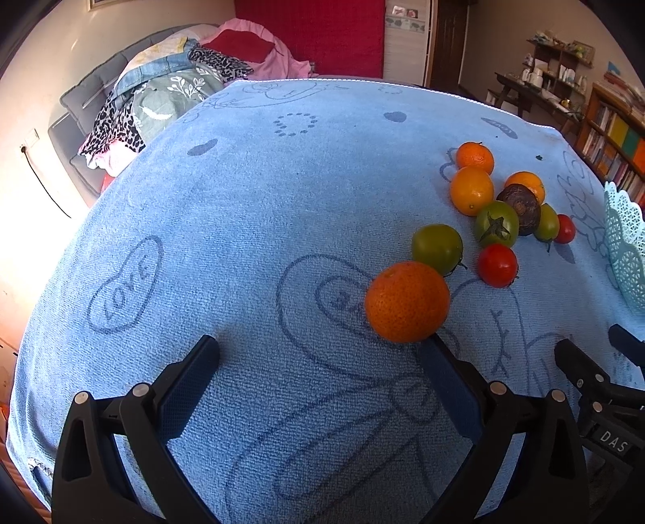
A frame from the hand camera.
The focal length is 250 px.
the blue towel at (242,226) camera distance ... 155mm
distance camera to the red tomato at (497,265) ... 117mm
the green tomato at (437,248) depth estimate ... 120mm
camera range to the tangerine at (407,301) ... 92mm
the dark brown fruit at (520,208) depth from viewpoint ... 140mm
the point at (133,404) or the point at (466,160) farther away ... the point at (466,160)
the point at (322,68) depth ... 2180mm
